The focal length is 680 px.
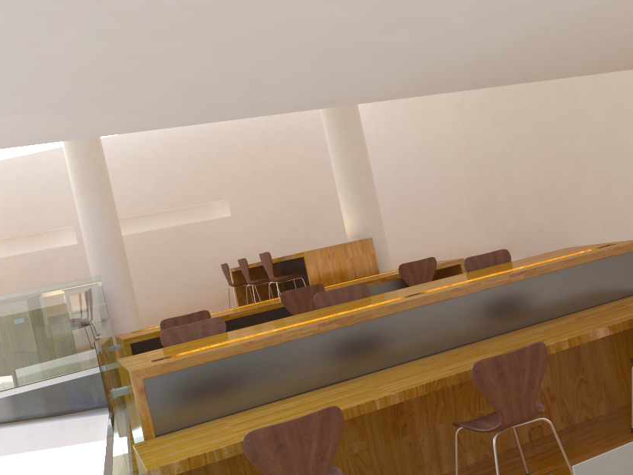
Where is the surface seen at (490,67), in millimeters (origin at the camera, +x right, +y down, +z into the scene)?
(349, -341, 1363)

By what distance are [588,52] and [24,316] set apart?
5366mm

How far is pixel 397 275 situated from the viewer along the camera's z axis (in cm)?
618

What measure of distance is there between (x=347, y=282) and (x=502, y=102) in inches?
106

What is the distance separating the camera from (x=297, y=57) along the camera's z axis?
3.37ft

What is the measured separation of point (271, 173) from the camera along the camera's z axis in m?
10.5

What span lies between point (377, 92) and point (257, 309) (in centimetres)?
446

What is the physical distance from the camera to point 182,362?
3102 millimetres

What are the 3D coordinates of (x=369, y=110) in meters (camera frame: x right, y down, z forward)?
(0.80, -1.91, 10.34)

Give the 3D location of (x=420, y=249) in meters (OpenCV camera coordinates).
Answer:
(1.48, 0.17, 9.70)

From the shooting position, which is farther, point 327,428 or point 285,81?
point 327,428

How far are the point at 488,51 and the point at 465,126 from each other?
715 cm

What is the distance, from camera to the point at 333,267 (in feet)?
22.4

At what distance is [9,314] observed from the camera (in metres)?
5.69

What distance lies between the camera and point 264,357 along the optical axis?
3.25 m

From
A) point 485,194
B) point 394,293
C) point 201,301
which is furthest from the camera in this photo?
point 201,301

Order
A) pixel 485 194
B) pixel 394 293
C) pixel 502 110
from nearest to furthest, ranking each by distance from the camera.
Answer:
pixel 394 293
pixel 502 110
pixel 485 194

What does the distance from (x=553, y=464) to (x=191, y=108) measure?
2.83 metres

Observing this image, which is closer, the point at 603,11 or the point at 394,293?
the point at 603,11

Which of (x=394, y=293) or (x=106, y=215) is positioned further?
(x=106, y=215)

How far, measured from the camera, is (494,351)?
130 inches

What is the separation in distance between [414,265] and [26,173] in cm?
594

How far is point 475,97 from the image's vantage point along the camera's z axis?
25.8ft
